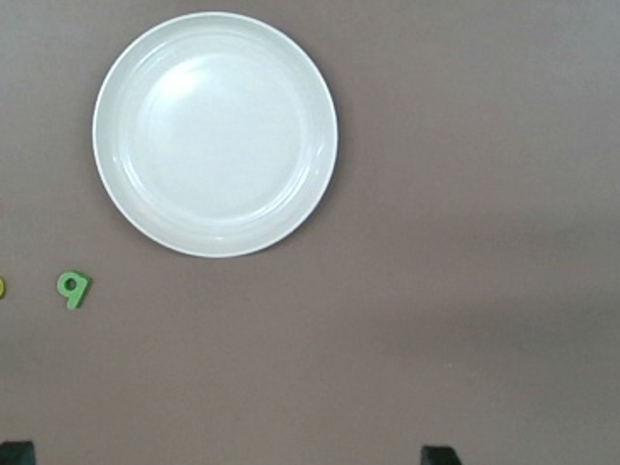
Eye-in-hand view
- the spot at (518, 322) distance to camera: 595 millimeters
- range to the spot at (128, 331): 582 millimeters
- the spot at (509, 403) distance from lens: 610 millimeters
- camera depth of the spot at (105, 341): 583 millimeters
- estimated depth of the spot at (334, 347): 593 millimeters
